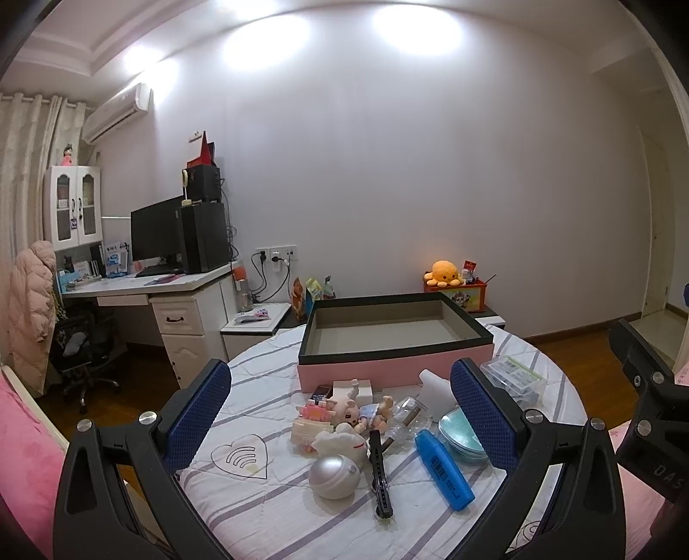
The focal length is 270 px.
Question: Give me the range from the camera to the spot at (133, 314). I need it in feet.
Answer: 5.9

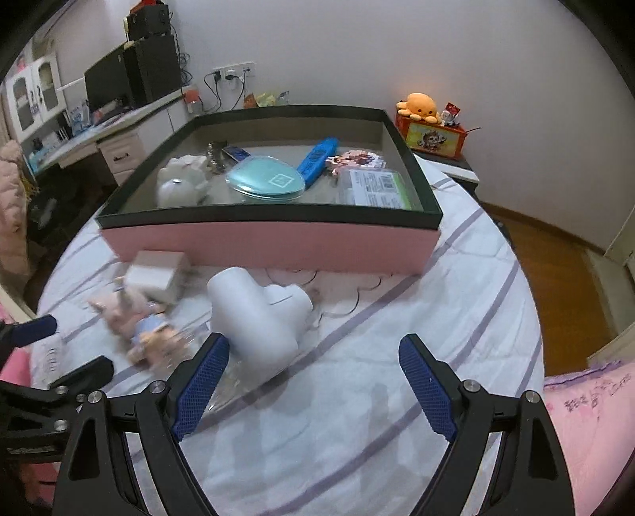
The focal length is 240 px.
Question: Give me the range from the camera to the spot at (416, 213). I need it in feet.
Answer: 0.4

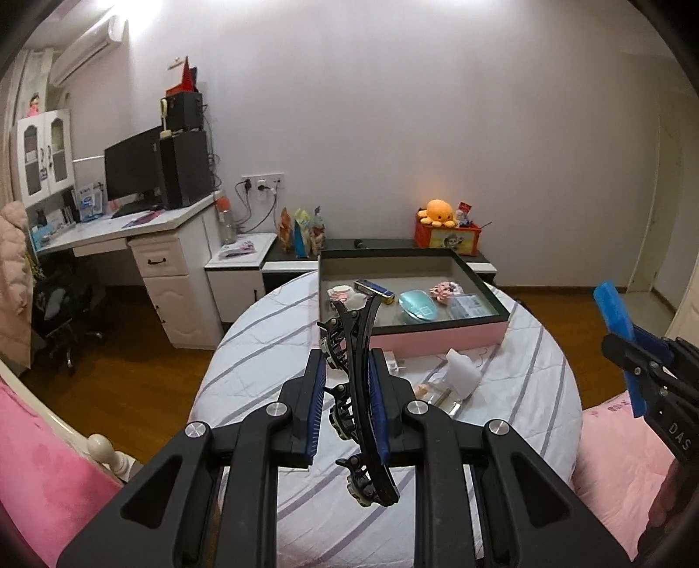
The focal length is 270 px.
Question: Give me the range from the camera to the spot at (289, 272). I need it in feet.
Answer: 4.0

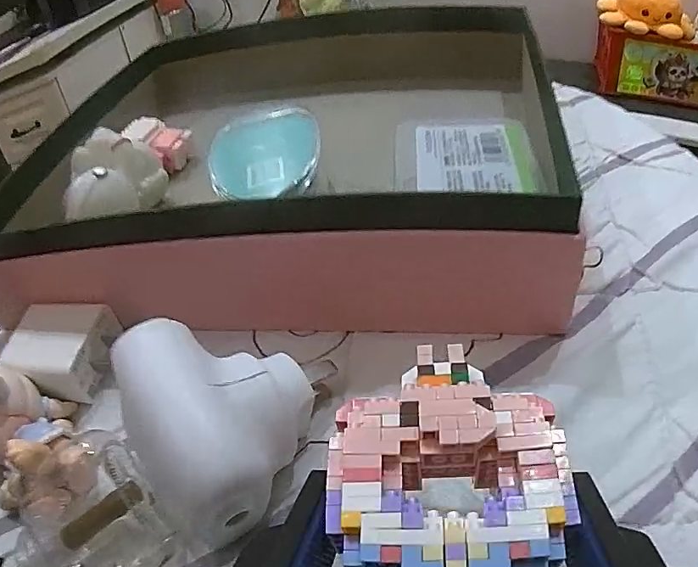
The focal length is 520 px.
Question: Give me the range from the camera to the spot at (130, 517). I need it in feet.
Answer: 0.4

